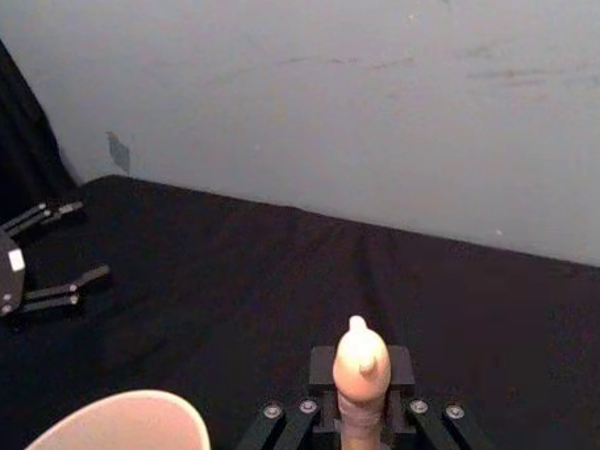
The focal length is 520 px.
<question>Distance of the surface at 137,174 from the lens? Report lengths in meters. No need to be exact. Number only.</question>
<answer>0.84</answer>
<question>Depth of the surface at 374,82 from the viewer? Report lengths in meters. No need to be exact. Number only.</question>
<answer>0.44</answer>
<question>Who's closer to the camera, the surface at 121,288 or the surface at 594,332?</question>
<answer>surface at 594,332</answer>
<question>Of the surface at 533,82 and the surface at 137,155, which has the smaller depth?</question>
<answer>surface at 533,82</answer>
